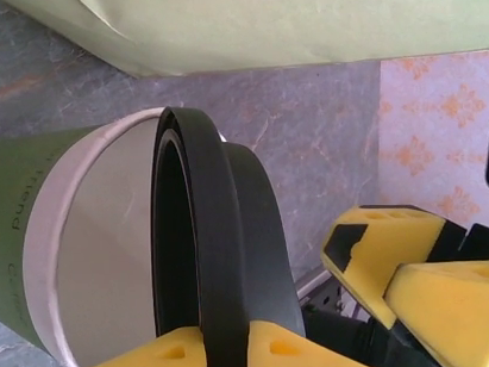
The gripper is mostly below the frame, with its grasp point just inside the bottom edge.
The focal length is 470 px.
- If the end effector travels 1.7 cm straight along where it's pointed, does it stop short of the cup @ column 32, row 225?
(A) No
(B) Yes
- B
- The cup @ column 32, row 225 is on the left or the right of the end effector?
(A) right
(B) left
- B
